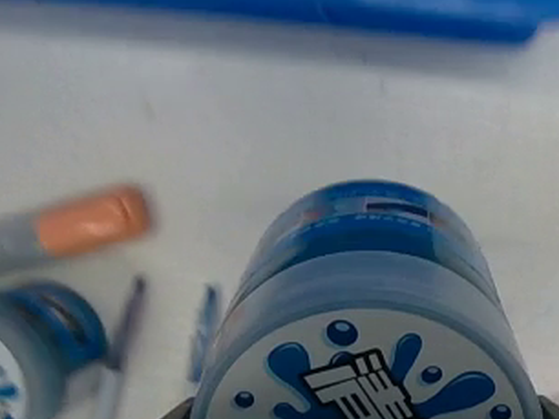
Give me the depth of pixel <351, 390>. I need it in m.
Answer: Its depth is about 0.114 metres.
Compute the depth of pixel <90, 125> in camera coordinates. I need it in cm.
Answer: That's 33.5 centimetres.
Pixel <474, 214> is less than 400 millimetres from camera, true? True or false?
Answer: True
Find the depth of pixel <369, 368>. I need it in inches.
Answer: 4.4 inches, roughly.
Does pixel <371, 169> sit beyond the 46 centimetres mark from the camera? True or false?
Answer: False
